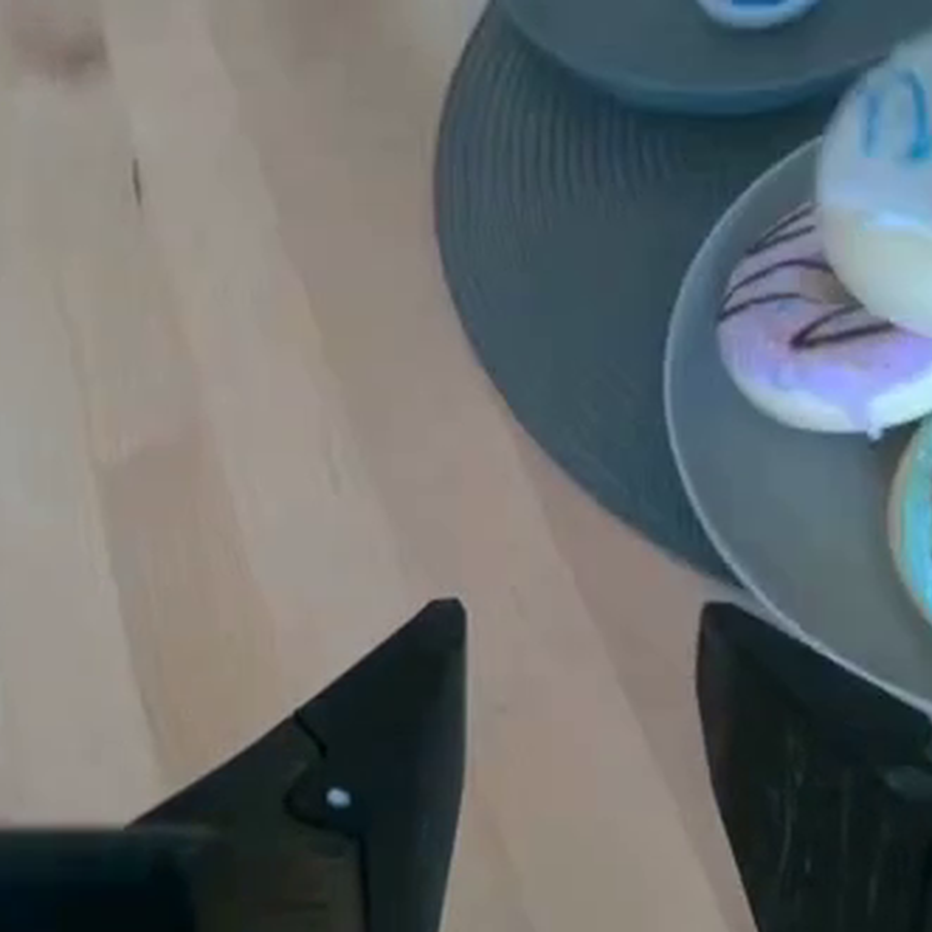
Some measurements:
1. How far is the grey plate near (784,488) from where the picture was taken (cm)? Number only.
26.1
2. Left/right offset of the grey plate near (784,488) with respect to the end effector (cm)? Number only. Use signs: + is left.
-6.8
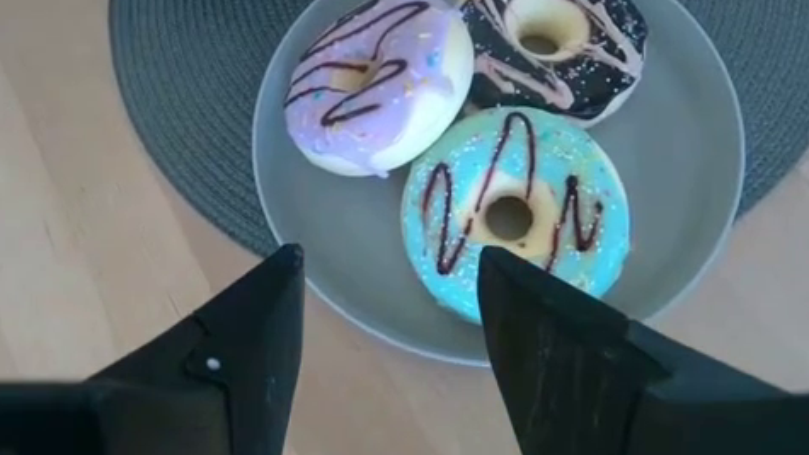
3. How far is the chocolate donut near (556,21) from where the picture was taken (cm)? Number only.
23.4
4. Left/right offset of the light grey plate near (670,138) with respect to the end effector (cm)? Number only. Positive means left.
-12.3
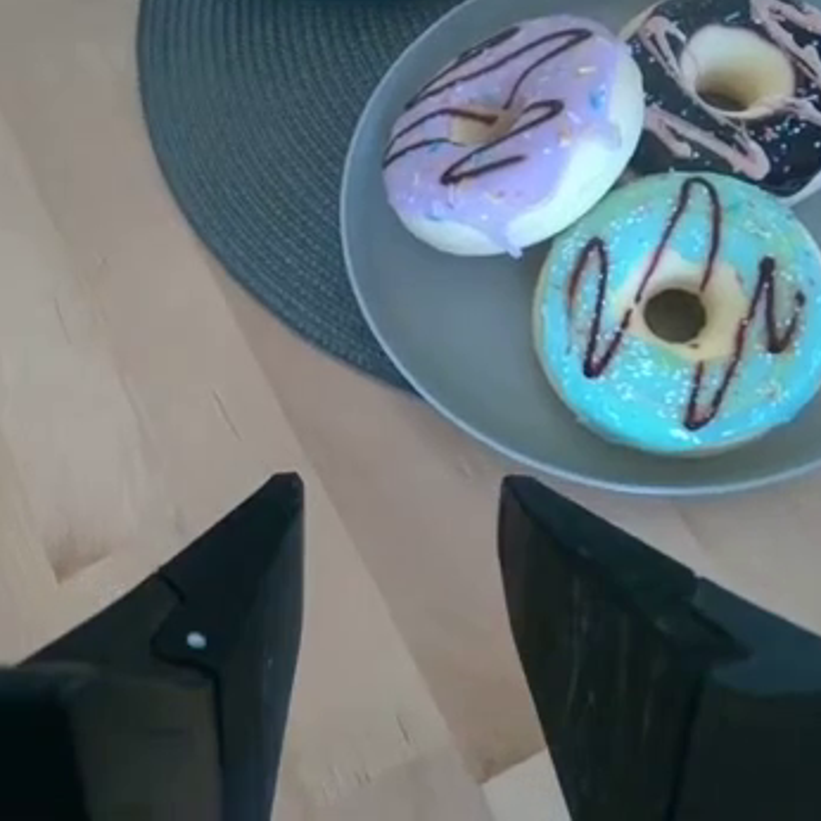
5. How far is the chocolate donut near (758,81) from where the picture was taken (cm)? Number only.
24.6
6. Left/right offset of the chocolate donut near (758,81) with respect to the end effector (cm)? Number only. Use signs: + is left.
-12.3
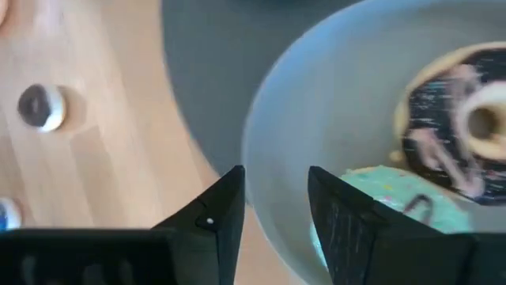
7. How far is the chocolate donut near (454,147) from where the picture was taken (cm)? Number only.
13.0
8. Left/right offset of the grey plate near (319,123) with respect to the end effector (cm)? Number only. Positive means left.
-3.6
